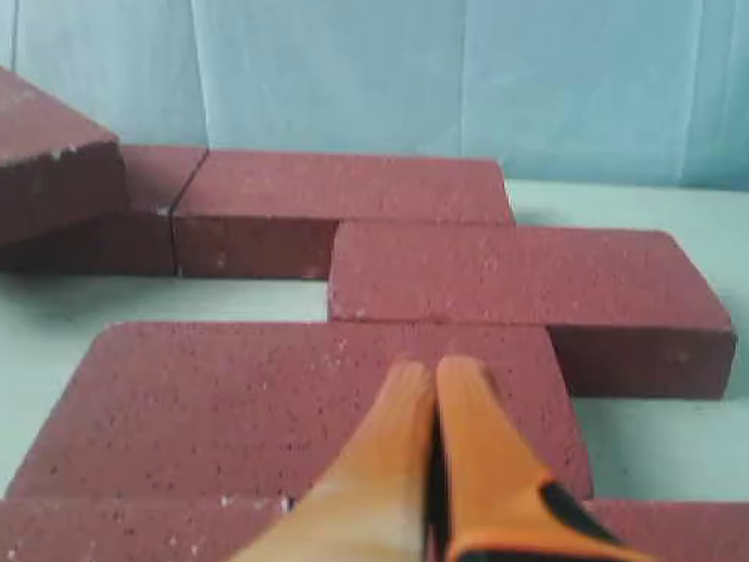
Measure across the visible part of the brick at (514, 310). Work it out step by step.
Real size ≈ 23.1 cm
Edges: (328, 305), (728, 316)
Apparent size = √((728 - 328)² + (316 - 305)²) = 400 px
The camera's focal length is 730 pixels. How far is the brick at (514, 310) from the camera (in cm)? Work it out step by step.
Distance from the camera = focal length · real size / apparent size = 730 · 23.1 / 400 = 42.2 cm
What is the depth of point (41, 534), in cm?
26.9
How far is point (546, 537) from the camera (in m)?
0.070
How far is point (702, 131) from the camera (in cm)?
70.7
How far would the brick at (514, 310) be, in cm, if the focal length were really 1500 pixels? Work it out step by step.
Distance from the camera = focal length · real size / apparent size = 1500 · 23.1 / 400 = 86.6 cm
